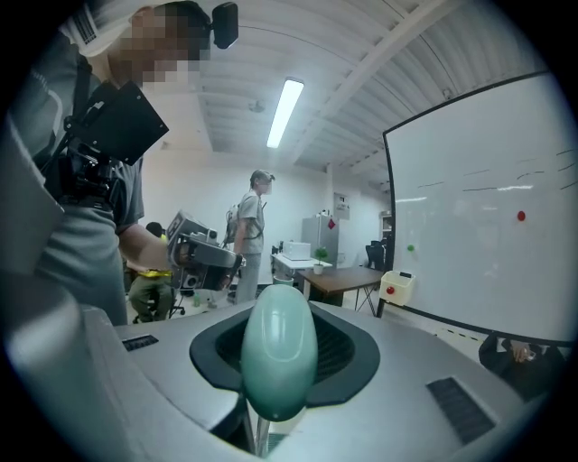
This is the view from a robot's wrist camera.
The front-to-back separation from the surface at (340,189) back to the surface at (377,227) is 0.7 m.
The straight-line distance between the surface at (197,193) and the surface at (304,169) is 3.0 m.
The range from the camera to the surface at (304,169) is 3.8 m.
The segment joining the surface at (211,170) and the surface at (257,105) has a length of 2.1 m.
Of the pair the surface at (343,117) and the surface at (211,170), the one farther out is the surface at (211,170).
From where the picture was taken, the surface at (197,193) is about 2.9 m away.
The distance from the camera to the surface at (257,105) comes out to 1.6 m.
